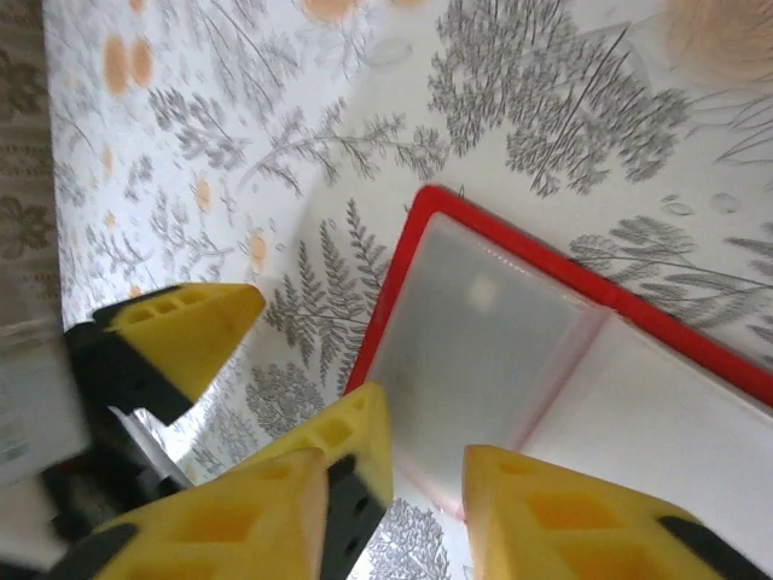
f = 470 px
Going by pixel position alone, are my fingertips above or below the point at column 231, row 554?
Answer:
above
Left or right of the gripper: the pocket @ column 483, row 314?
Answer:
right
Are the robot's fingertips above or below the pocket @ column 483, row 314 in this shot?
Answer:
below
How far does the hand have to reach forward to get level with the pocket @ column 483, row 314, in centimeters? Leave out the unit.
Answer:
7.1
